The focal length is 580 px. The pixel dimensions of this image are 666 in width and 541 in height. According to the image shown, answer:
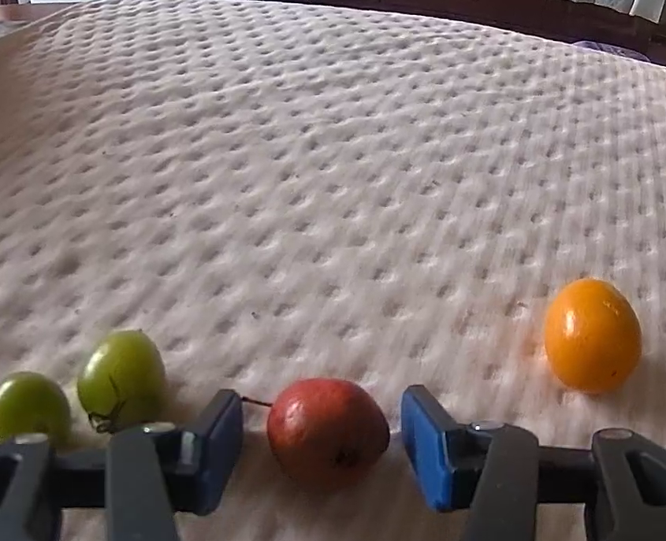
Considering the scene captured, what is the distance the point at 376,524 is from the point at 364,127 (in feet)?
0.703

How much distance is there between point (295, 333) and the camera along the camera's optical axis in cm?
20.0

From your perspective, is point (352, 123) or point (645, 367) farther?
point (352, 123)

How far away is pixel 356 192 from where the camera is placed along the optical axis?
0.263 m

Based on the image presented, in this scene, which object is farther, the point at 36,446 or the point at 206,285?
the point at 206,285

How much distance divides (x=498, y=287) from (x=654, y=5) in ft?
5.185

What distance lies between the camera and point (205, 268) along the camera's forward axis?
0.225m

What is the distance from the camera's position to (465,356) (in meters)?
0.190

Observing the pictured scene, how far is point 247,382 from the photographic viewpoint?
0.184 m

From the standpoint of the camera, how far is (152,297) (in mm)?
213

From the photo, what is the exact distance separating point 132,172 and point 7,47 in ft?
0.933

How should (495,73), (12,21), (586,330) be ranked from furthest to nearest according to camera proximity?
1. (12,21)
2. (495,73)
3. (586,330)

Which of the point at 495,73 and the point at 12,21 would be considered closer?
the point at 495,73

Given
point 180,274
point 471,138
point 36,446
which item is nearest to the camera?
point 36,446

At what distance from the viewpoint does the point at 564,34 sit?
1.505 m

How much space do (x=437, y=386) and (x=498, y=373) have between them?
2.2 cm

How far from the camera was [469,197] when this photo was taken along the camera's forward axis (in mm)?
258

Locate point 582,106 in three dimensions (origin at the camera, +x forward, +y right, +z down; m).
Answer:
(0.331, 0.155, -0.101)

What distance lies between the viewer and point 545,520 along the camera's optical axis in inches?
5.50

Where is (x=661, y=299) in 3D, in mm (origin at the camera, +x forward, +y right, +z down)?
(207, 131, 12)

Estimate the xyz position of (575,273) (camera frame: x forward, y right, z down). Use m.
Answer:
(0.220, 0.097, 0.001)

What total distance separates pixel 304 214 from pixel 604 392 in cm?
14.2

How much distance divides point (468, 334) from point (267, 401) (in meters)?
0.073
